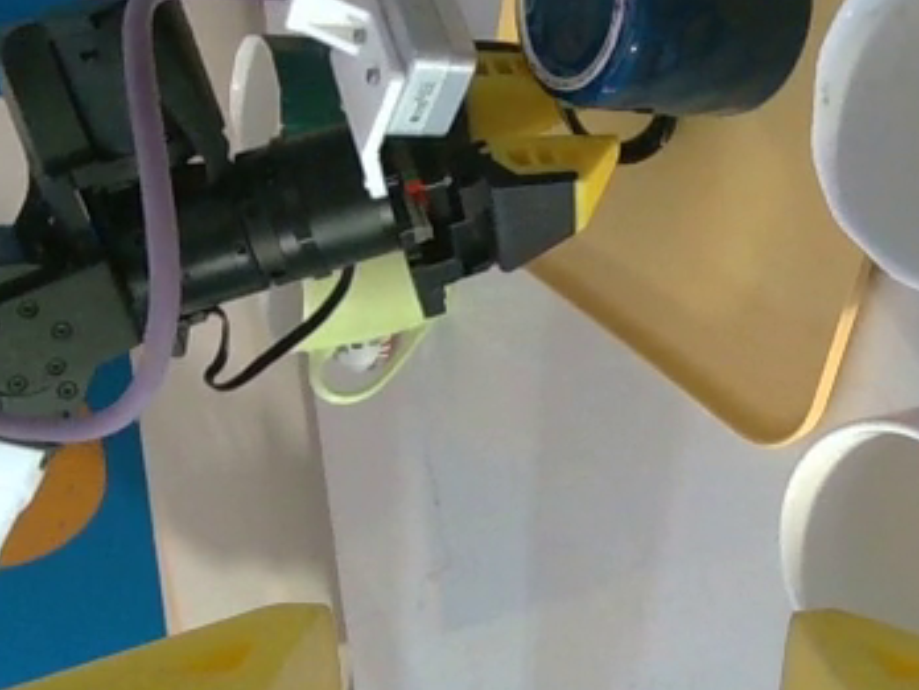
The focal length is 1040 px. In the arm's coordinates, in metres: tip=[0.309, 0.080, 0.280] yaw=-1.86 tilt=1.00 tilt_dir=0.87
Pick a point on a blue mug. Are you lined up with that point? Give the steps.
Blue mug: pixel (672, 3)
Spot straight below the gripper: right of the picture
Error right in the picture: about -0.213 m
Error up in the picture: about 0.096 m
Picture right, in the arm's axes = (cos(yaw), sin(yaw)) = (cos(-1.86), sin(-1.86)) = (-0.285, -0.958)
Picture up, in the arm's axes = (-sin(yaw), cos(yaw)) = (0.958, -0.285)
Move = error right * picture right + error up * picture up = -0.213 * (-0.285, -0.958) + 0.096 * (0.958, -0.285) = (0.153, 0.177) m
Goal = tip + move = (0.309, 0.080) + (0.153, 0.177) = (0.462, 0.257) m
Distance to move = sqrt(0.153^2 + 0.177^2) = 0.234 m
Lined up (within 0.02 m)? 0.234 >= 0.02, so no
